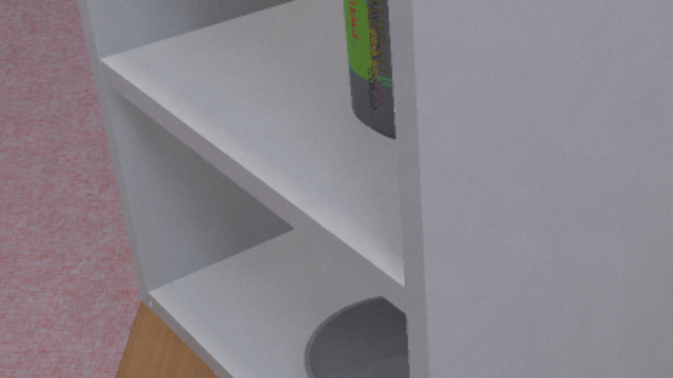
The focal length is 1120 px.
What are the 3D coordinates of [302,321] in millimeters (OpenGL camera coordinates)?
(-21, -84, -718)

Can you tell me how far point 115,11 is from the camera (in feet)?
2.181

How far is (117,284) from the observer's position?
2.113 meters

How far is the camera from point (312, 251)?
0.783 m

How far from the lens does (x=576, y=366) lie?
53.0 centimetres

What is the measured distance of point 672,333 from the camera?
0.570 m

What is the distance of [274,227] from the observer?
0.798 metres

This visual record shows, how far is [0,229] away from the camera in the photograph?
2.308 m

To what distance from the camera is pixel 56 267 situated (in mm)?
2178

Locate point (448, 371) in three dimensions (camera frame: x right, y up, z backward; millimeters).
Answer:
(48, -78, -474)

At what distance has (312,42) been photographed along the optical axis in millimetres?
672

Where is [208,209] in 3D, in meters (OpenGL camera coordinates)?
(-0.084, -0.014, -0.759)
